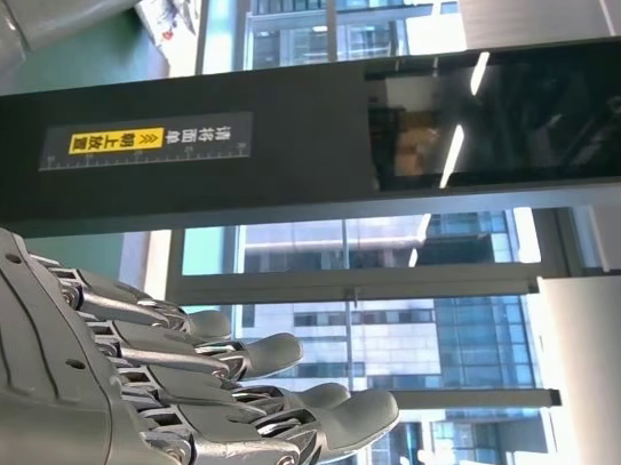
(1) Taking depth into account, what's the distance between point [375, 208] and the black column at [315, 128] in centimetres? Answer in JSON.
Solution: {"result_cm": 9.1}
(2) Distance, point [443, 86] to point [93, 192] in centimetres? Answer in JSON.
Solution: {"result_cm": 33.1}
(3) What's the range from the camera to the black column at [315, 128] in centimetres? Answer in JSON.
Solution: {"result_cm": 44.4}
(4) What depth would a depth sensor at the camera report for point [272, 125] in centimetres? Answer in JSON.
Solution: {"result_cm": 44.8}
(5) Point [375, 208] is how far from the camera in centimetres? Answer in JSON.
Solution: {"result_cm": 42.7}
